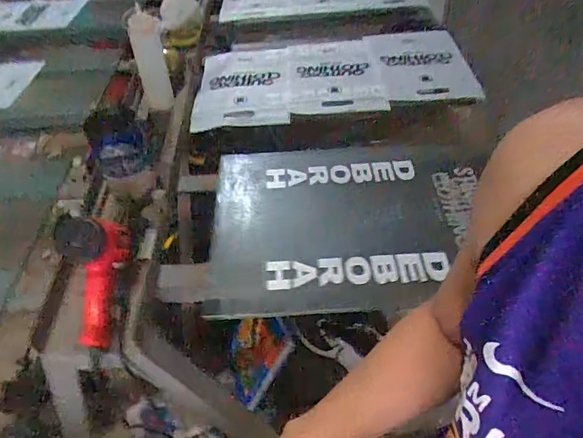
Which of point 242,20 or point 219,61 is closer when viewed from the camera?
point 219,61

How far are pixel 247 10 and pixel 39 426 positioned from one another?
1451 millimetres

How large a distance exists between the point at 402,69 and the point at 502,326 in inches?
40.87

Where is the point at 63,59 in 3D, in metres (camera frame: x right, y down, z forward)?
(-0.613, -0.427, 1.184)

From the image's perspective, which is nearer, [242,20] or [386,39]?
[386,39]

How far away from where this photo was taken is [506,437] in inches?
11.32

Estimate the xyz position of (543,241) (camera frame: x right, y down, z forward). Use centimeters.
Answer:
(14.5, 1.3, 25.8)

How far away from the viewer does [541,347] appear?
0.833 feet

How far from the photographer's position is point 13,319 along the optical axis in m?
1.563

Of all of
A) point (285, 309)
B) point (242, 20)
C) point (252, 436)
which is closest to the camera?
point (285, 309)

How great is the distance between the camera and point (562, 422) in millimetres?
244

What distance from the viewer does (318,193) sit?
924 mm

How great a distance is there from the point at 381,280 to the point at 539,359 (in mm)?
478

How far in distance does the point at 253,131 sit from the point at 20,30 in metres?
0.996

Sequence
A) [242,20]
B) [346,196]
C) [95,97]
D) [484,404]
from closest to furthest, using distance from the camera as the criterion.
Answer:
[484,404]
[346,196]
[95,97]
[242,20]

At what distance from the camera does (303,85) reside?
3.817 feet

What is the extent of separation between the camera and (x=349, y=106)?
1080 millimetres

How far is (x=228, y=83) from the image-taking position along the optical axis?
1197mm

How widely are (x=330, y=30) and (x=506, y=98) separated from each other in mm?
661

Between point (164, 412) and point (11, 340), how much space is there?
0.891 metres

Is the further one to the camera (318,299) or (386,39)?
(386,39)

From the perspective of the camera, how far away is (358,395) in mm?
461

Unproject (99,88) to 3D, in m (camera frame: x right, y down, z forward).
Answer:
(-0.557, -0.378, 1.284)
